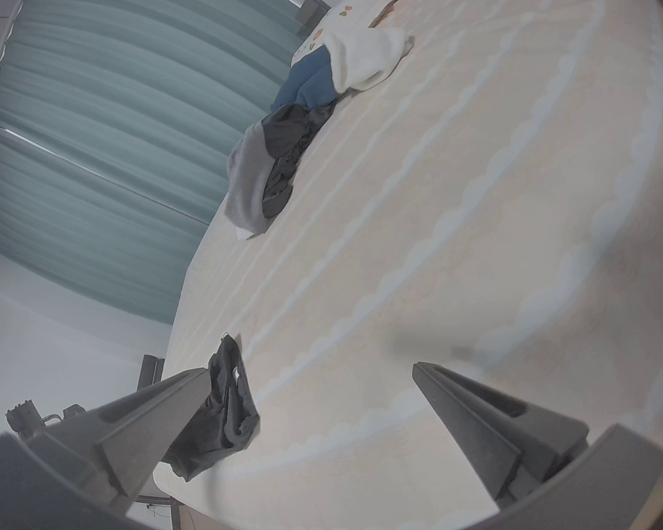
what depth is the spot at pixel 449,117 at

Close to 16.2 cm.

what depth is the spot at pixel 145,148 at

Close to 110.7 cm.

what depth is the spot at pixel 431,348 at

Close to 12.1 cm.

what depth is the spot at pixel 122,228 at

Close to 138.2 cm.

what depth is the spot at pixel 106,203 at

Close to 119.9 cm.

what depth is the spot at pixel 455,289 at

Close to 12.3 cm.

